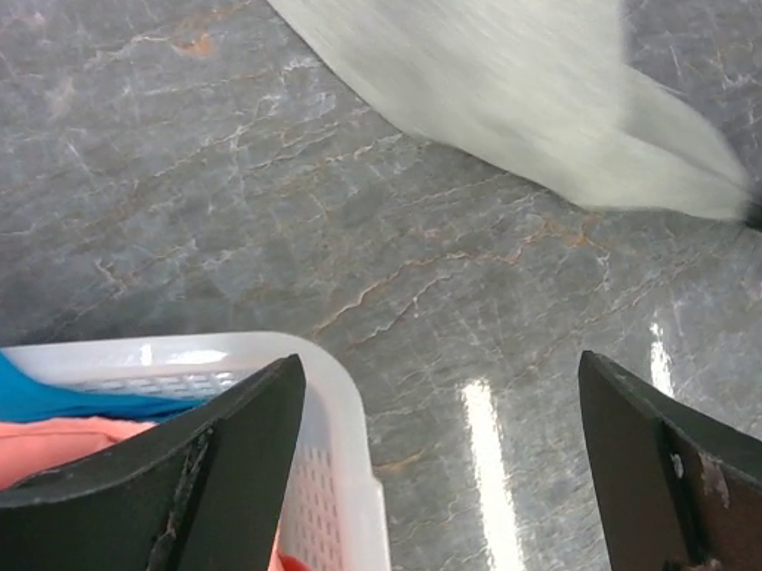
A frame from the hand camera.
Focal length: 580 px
**Can you confirm the cloth at column 2, row 394 lies to the right of the end effector? Write 1 for yes and 0 for no.**
0

**Along the approach axis only, how far from the fingertips to the cloth at column 2, row 394? (Unit: millimetres)**
Approximately 22 millimeters.

